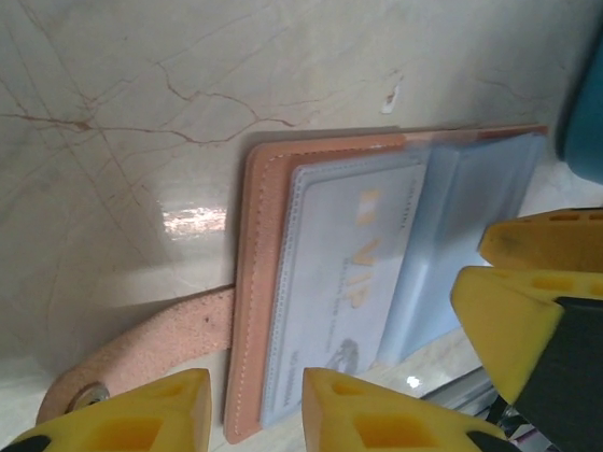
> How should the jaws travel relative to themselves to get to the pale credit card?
I can touch the pale credit card with my fingertips by moving 2.9 cm to the right, 2.3 cm up and 4.9 cm forward.
